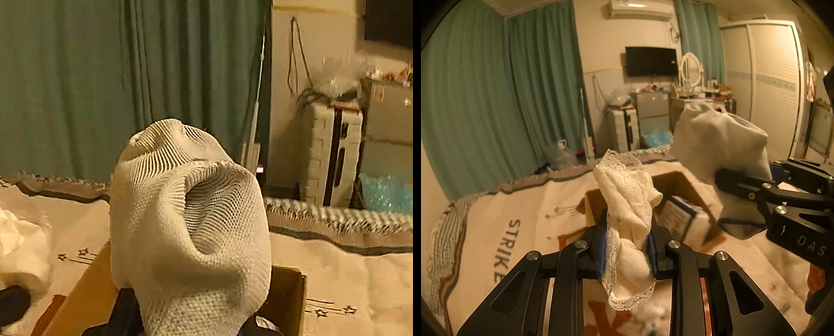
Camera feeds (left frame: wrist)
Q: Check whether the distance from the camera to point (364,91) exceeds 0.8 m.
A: yes
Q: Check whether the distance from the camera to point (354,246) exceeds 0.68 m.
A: no
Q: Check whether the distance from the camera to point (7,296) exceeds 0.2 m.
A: no
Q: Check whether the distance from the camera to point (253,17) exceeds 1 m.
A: yes
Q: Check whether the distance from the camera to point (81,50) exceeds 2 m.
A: no
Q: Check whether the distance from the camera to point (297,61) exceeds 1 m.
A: yes
